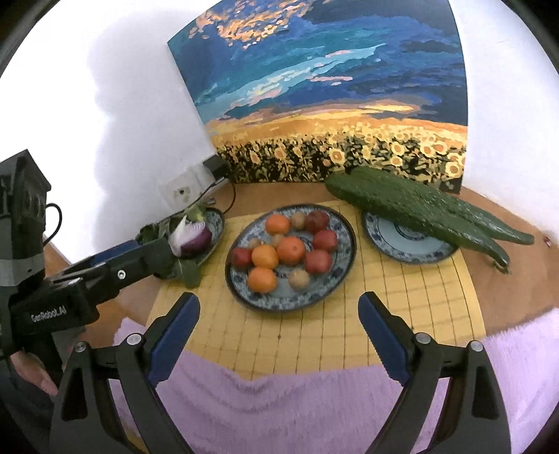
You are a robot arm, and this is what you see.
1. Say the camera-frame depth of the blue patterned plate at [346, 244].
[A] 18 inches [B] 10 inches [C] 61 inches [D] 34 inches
[B] 10 inches
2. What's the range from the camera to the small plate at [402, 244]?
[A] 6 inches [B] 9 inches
[B] 9 inches
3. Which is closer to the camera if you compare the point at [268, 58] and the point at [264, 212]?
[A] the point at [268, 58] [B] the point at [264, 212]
[A] the point at [268, 58]
